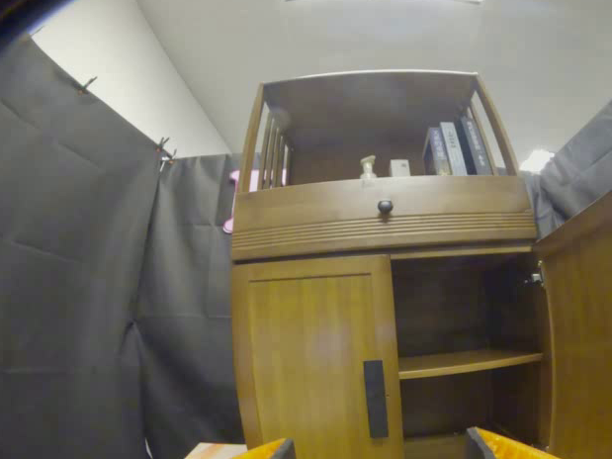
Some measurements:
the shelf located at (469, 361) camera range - 490 mm
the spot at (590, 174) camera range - 935 mm
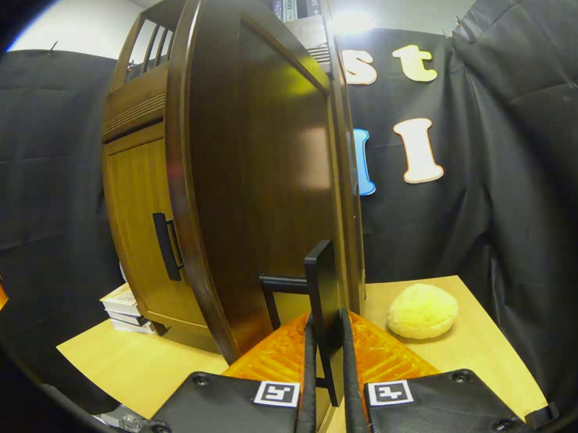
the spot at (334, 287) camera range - 128 mm
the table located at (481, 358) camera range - 324 mm
